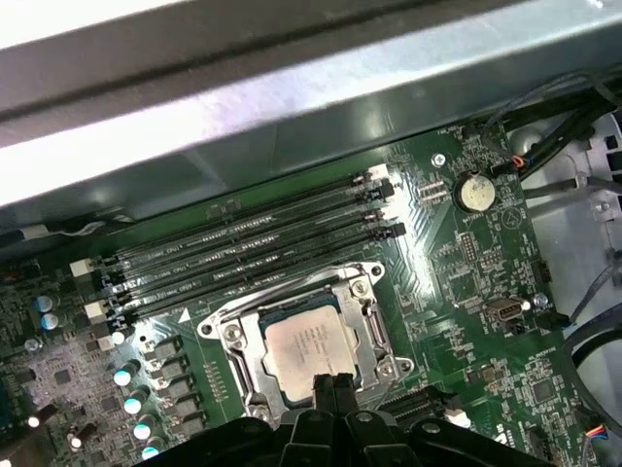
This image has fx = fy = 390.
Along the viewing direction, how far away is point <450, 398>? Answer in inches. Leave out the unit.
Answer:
7.8
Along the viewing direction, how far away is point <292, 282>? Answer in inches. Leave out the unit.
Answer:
8.0
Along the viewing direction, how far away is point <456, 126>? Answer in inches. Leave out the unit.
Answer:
8.4
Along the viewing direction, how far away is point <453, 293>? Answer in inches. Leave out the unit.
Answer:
8.6
